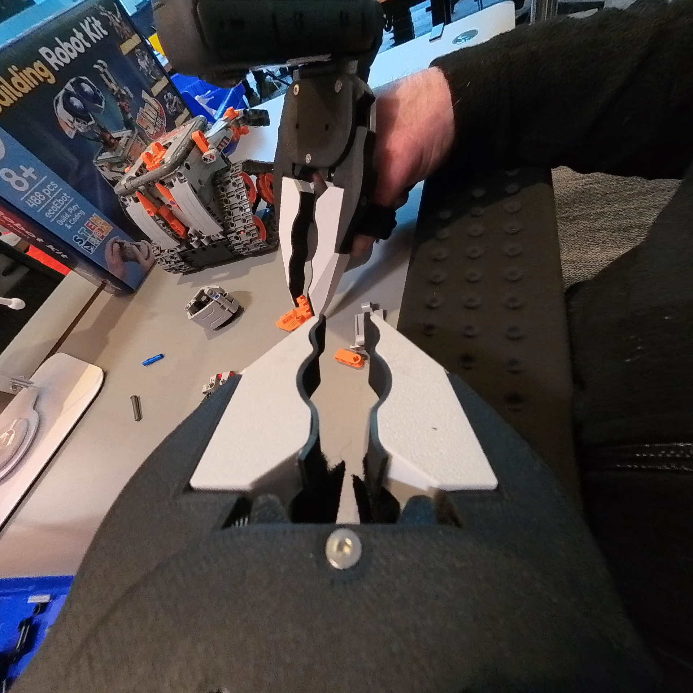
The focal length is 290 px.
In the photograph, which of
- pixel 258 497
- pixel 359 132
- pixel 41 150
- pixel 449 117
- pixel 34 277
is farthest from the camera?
pixel 34 277

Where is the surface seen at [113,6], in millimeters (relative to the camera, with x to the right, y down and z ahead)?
(-302, -440, 376)

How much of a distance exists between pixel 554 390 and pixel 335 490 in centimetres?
13.5

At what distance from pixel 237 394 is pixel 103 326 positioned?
0.442m

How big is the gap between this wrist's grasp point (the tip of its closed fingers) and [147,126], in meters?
0.495

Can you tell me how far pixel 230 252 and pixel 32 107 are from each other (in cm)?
25.2

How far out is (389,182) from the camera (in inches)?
7.72

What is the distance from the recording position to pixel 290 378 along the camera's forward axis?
92 millimetres

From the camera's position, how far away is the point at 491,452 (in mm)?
69

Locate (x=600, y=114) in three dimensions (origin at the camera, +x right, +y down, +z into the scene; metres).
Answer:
(0.163, -0.149, 0.187)

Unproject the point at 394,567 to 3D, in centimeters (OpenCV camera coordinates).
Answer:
(0.8, 3.6, 4.7)

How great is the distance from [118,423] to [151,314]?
14.5 centimetres

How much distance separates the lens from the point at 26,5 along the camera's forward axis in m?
4.173

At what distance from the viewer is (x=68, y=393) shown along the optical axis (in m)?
0.343

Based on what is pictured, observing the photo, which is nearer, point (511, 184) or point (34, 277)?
point (511, 184)

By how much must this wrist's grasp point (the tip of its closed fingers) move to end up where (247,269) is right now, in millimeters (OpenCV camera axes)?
(-117, -74, 189)

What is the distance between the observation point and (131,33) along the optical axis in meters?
0.398

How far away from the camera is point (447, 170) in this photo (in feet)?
0.840

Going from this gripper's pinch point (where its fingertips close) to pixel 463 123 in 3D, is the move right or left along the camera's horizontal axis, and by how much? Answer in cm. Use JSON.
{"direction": "right", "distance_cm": 8.2}

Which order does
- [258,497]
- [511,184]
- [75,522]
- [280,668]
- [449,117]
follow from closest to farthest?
[280,668], [258,497], [449,117], [511,184], [75,522]

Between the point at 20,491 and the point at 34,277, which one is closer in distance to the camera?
the point at 20,491

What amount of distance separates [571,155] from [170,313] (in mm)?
419

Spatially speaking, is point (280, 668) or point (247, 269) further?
point (247, 269)

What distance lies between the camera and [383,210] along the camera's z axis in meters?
0.203

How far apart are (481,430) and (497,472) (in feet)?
0.038

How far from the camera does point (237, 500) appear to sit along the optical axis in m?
0.060

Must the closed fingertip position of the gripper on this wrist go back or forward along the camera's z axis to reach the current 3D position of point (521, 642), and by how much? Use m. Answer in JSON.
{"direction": "back", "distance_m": 0.112}
